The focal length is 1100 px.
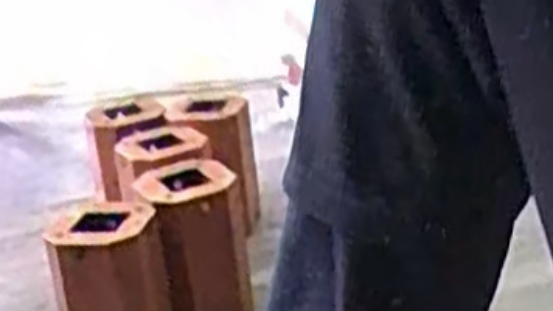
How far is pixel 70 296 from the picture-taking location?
1095 millimetres

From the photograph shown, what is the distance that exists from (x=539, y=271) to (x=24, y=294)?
24.63 inches

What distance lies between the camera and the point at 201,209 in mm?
1166

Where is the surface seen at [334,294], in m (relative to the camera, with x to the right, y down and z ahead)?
(0.031, 0.074, 0.587)

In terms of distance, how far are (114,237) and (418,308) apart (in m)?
0.517

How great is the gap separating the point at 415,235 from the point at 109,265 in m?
0.545

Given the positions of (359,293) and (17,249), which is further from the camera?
(17,249)

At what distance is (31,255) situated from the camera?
142.0 cm

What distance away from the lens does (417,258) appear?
58.5 centimetres

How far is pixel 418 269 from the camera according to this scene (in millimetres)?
589

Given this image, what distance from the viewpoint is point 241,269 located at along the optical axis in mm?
1196

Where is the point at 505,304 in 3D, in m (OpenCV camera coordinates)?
(0.237, 0.153, 1.132)

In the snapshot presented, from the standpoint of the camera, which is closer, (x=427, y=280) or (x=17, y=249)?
(x=427, y=280)

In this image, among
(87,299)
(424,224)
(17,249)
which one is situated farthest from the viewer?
(17,249)

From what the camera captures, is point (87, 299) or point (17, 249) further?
point (17, 249)

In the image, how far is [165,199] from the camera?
44.30 inches

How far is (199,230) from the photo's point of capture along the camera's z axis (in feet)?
3.861

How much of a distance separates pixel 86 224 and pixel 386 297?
1.851 ft

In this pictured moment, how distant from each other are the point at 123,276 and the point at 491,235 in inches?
22.57

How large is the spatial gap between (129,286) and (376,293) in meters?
0.498

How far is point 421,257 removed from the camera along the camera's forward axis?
585mm

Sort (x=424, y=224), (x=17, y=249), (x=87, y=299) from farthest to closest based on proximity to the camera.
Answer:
(x=17, y=249)
(x=87, y=299)
(x=424, y=224)

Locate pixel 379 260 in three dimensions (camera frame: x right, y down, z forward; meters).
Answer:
(0.056, 0.057, 0.597)
